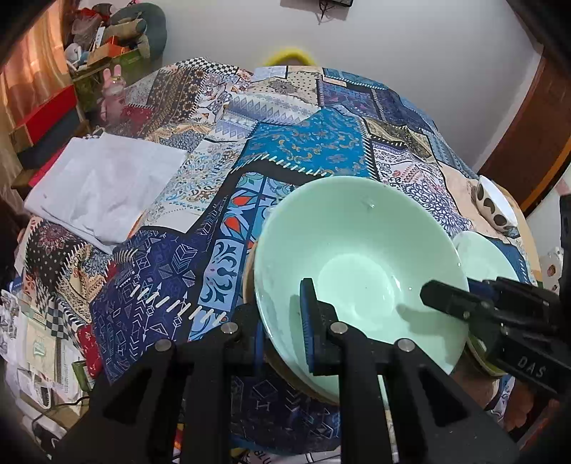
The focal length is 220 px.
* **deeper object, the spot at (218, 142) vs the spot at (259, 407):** spot at (218, 142)
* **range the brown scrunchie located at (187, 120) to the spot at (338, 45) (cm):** not in the image
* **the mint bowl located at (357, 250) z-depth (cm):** 15.4
